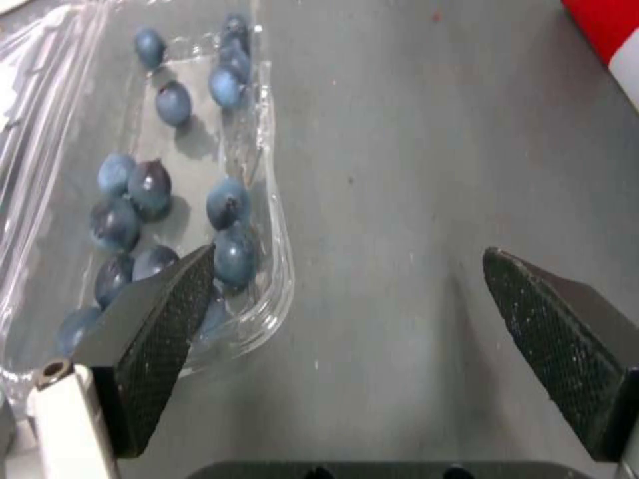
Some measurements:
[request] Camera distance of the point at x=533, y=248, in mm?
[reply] 141
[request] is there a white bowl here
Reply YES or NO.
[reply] NO
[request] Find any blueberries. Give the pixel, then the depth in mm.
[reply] x=150, y=186, 160 mm
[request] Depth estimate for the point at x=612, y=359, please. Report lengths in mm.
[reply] 67
